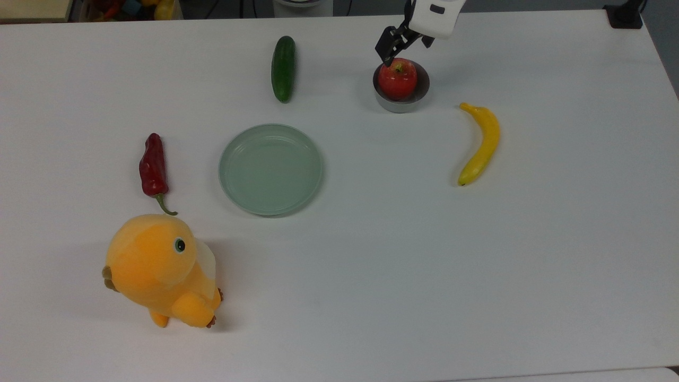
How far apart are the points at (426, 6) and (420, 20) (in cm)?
2.2
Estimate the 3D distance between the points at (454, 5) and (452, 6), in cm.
0.4
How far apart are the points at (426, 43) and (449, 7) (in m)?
0.213
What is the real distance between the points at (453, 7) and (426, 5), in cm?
3.9
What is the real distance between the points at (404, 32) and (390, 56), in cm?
6.8
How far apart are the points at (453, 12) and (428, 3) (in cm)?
3.9
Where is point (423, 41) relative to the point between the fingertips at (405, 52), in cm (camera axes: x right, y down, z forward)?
3.6, -2.4, 1.0
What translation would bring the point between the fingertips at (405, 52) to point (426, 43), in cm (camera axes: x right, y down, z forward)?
4.1, -1.8, 0.5
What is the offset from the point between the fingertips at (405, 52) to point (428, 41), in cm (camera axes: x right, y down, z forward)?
4.3, -2.0, -0.7
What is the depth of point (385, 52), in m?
0.807
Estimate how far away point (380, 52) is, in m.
0.820
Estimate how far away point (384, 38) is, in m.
0.794
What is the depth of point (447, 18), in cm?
68.2
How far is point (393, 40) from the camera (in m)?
0.776
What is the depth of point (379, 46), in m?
0.821
